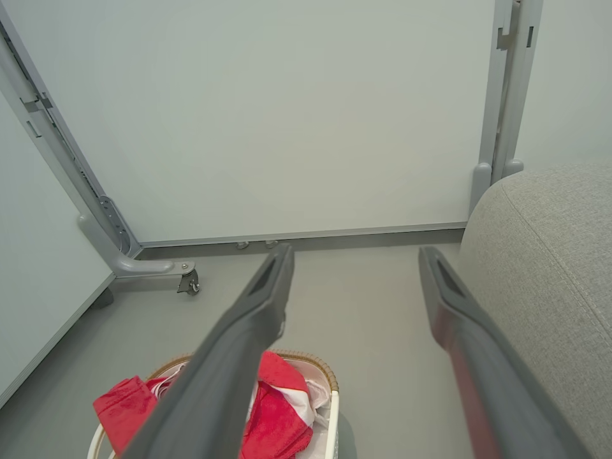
**Which is closer: point 507,373, point 430,112?**
point 507,373

**Which is closer: point 382,441, point 34,423?**
point 382,441

**Which is closer: point 398,245, point 560,257?**
point 560,257

**Checking: how far is point 382,441 from point 34,423 (inches)? No need to be exact.**
26 in

**Checking: how far is point 359,241 from my camera right now (inches)? No need to be exact.**
36 in

